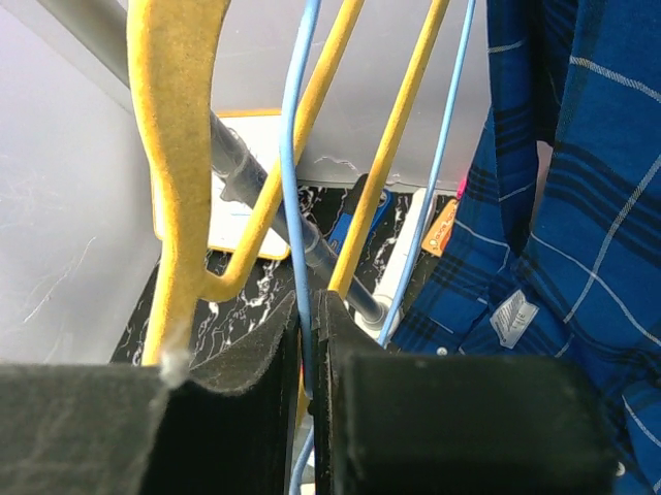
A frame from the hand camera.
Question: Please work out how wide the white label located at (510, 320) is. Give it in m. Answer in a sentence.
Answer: The span of the white label located at (510, 320) from edge to edge is 0.036m.

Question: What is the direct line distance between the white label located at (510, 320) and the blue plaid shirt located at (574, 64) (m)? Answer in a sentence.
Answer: The 3D distance between the white label located at (510, 320) and the blue plaid shirt located at (574, 64) comes to 0.275m.

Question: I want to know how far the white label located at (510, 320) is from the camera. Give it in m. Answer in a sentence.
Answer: In this image, the depth of the white label located at (510, 320) is roughly 0.397m.

